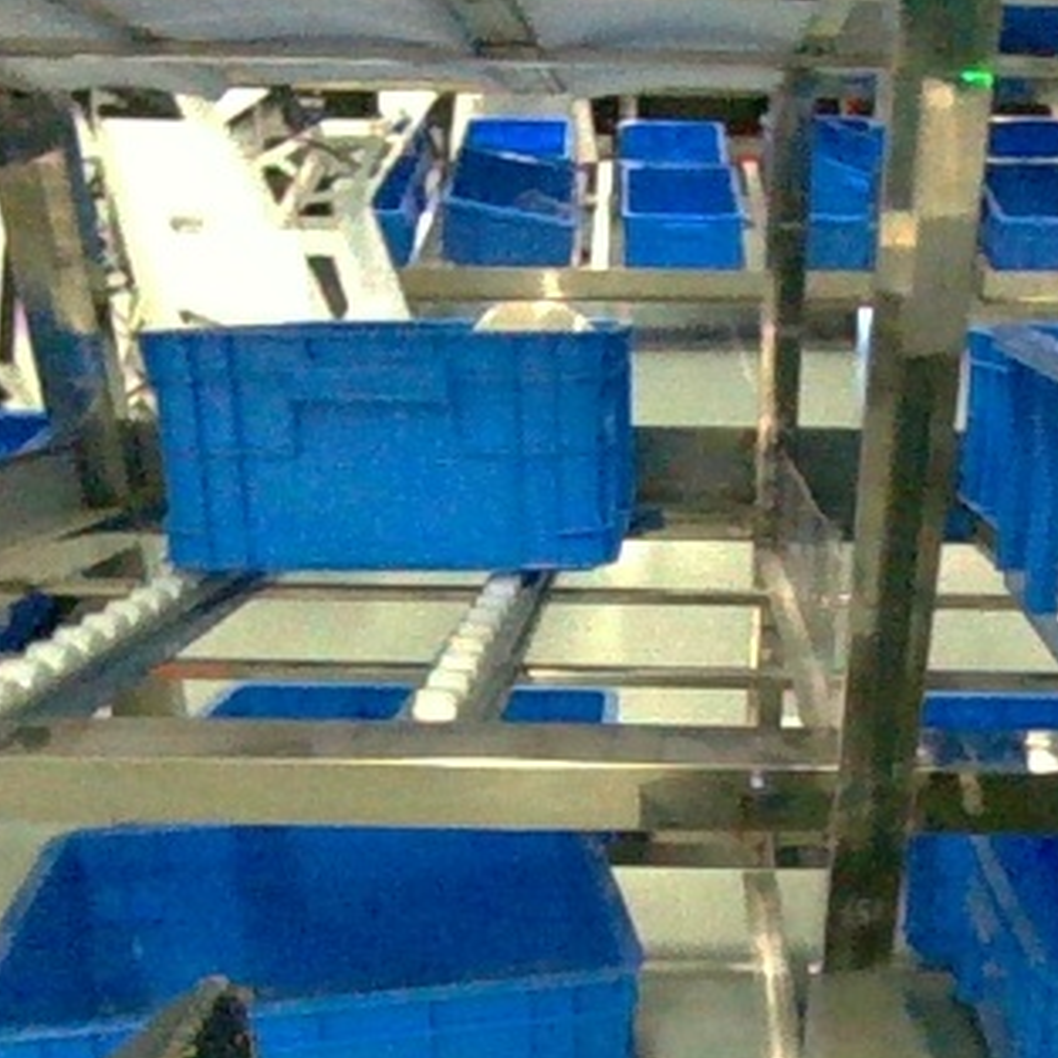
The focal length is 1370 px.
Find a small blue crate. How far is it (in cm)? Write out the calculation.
Location: (326, 444)
Opposite edges: (163, 446), (630, 446)
Size in pixels = 630 - 163 = 467 px
True size: about 31.5 cm
Depth = focal length * true size / size in pixels = 1370 * 31.5 / 467 = 92.4 cm
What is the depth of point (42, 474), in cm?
119.2
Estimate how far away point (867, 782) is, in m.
0.654
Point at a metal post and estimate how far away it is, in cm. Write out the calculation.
Location: (55, 248)
Opposite edges: (40, 159), (97, 502)
Size in pixels = sqrt((97 - 40)^2 + (502 - 159)^2) = 348 px
True size: about 29.7 cm
Depth = focal length * true size / size in pixels = 1370 * 29.7 / 348 = 116.9 cm
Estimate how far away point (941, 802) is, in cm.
66.4
